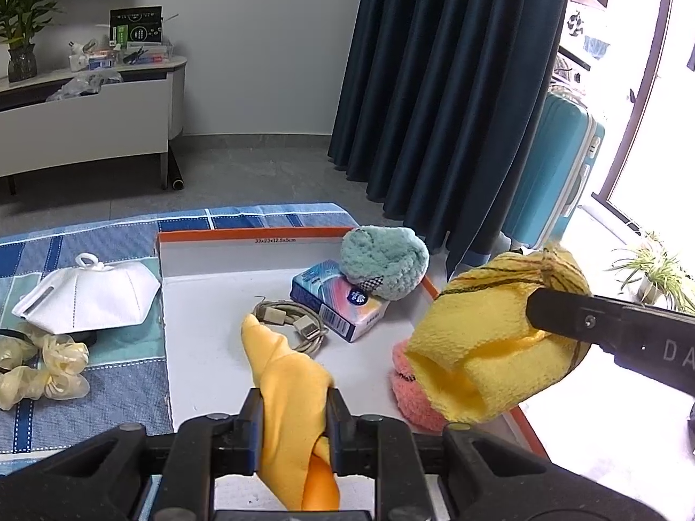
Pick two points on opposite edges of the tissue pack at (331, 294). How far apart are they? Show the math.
Real size: about 7.7 cm
Edge pixels: (302, 272), (372, 325)
Size in the image = sqrt((372 - 302)^2 + (325 - 272)^2) = 88 px
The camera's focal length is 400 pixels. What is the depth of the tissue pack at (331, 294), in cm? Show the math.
Depth = focal length * real size / size in the image = 400 * 7.7 / 88 = 35.0 cm
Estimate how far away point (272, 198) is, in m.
1.34
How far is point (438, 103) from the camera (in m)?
1.05
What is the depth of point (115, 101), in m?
0.93
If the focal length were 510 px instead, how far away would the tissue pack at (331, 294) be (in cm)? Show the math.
Depth = focal length * real size / size in the image = 510 * 7.7 / 88 = 44.6 cm
